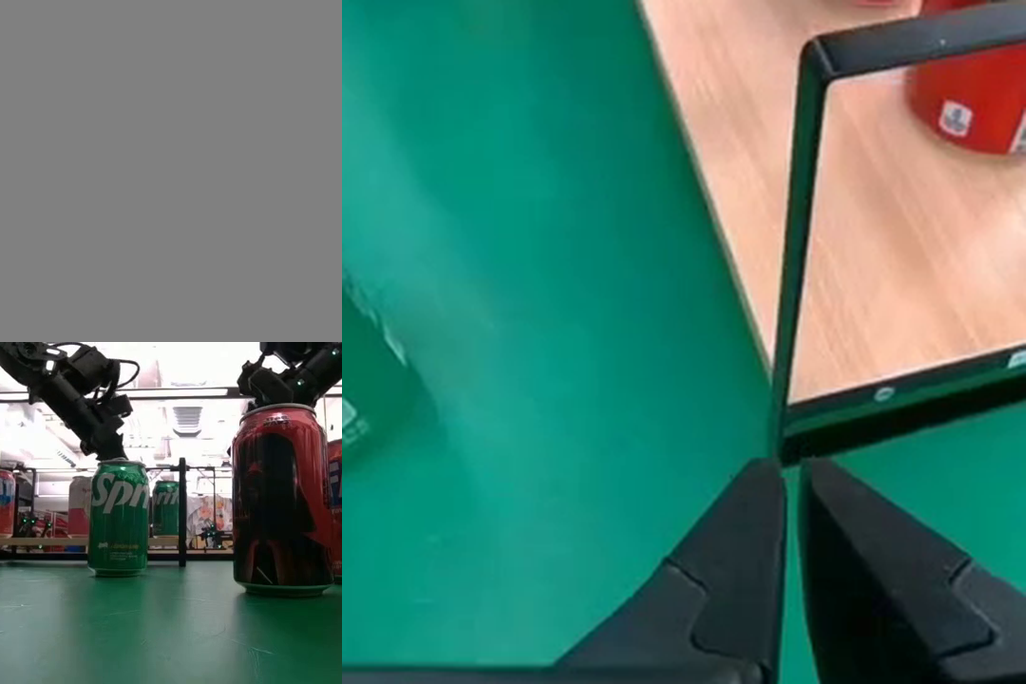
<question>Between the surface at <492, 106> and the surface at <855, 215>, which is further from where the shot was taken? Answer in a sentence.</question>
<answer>The surface at <492, 106> is the more distant one.</answer>
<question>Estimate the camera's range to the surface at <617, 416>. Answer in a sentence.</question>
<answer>I'd say 0.305 meters.</answer>
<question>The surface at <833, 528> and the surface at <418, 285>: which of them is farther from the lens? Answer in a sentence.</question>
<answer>It would be the surface at <418, 285>.</answer>
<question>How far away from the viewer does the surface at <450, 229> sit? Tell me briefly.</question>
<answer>Roughly 0.356 meters.</answer>
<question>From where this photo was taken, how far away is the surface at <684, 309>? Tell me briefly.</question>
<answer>0.328 meters or so.</answer>
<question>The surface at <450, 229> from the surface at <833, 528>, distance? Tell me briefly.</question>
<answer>About 0.303 meters apart.</answer>
